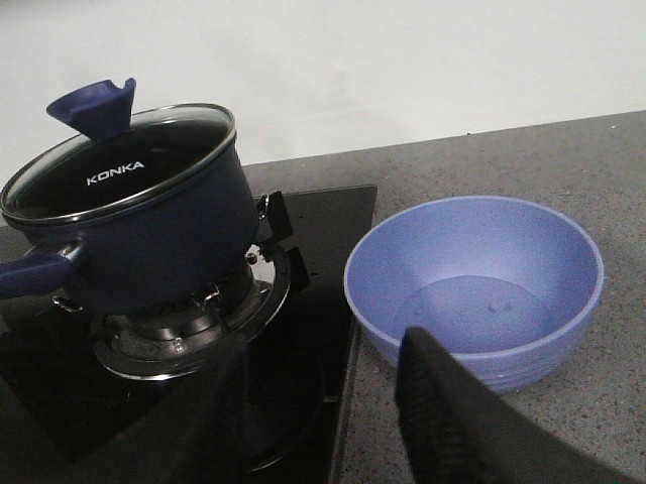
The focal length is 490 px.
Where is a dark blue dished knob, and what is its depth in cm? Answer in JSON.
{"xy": [97, 110], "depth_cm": 34.1}
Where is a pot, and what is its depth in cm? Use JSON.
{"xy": [135, 212], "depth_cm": 30.0}
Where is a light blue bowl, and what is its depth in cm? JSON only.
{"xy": [499, 274], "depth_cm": 36.4}
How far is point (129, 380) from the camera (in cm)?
37.8
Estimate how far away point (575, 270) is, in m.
0.300
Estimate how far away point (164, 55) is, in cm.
59.2
